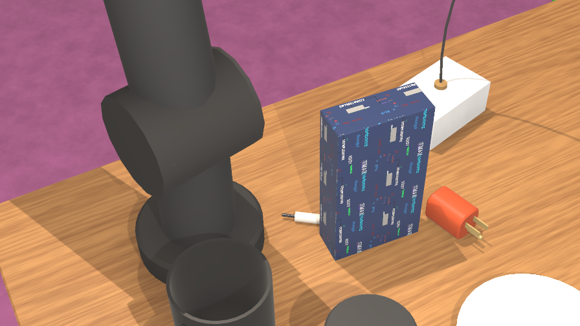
Operator: Can you tell how far the box located at (x=373, y=169) is from the camera (centimeters)? Tell me briefly.
Robot: Close to 72.1 centimeters.
Operator: What depth would a depth sensor at the camera report for point (x=111, y=82) (centimeters)? Answer in a sentence.
Robot: Point (x=111, y=82) sits about 224.5 centimeters away.
Operator: is the plug located at (x=304, y=217) further away than 200 centimeters from cam
Robot: nope
